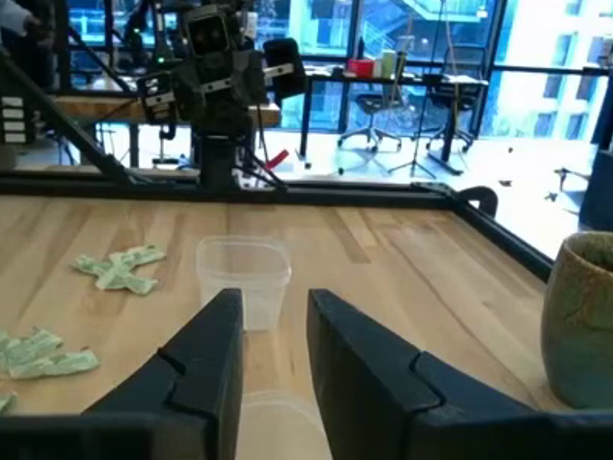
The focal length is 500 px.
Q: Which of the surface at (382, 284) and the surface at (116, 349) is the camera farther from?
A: the surface at (382, 284)
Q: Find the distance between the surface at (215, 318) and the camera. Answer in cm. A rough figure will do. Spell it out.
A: nine centimetres
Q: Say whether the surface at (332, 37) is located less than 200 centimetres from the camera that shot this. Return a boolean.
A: false
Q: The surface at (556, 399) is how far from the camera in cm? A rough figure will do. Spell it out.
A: thirty-nine centimetres
